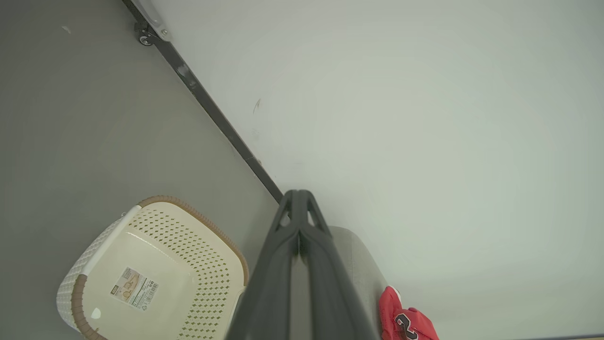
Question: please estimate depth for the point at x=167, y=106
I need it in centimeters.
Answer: The depth is 67.0 centimetres.

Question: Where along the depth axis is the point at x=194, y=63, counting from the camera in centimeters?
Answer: It's 72.8 centimetres away.

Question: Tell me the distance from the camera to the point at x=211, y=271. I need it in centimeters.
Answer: Roughly 56.8 centimetres from the viewpoint.

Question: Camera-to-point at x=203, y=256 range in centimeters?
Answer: Maybe 55.4 centimetres.

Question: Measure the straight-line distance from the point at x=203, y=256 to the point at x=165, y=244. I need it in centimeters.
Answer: It comes to 9.0 centimetres.

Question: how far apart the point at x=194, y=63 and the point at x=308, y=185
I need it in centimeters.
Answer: roughly 60.0 centimetres

